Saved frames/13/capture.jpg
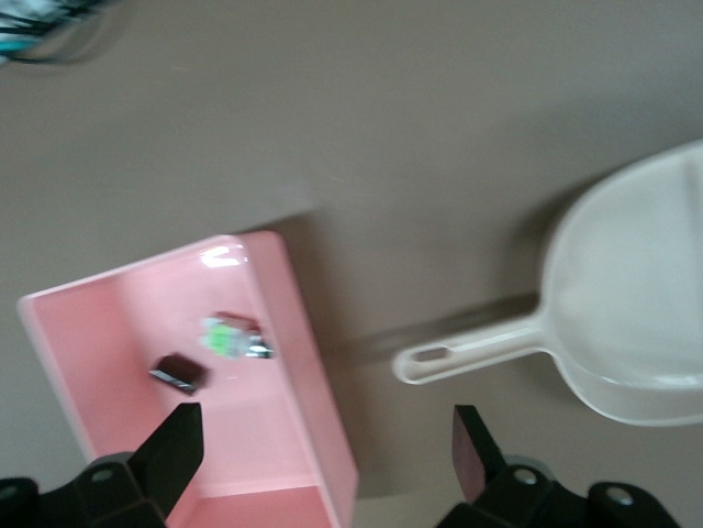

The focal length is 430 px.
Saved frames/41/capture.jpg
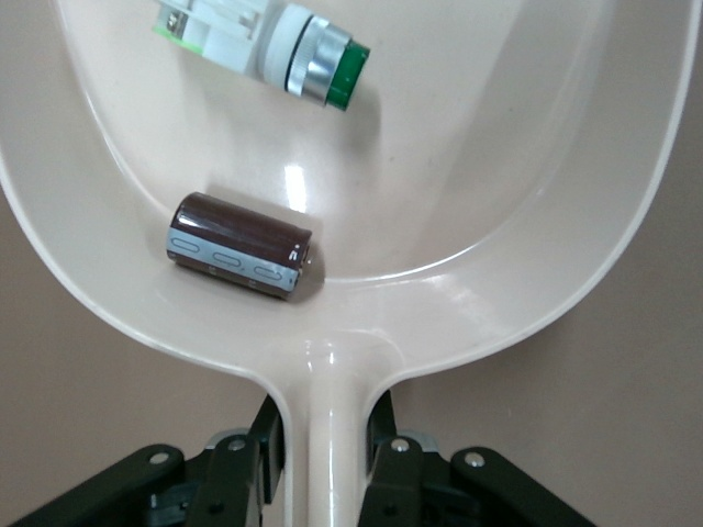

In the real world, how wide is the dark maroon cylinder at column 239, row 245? 4.3 cm
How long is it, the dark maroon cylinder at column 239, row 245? 7.6 cm
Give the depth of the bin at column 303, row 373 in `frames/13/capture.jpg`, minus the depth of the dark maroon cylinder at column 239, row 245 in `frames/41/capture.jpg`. 16.5 cm
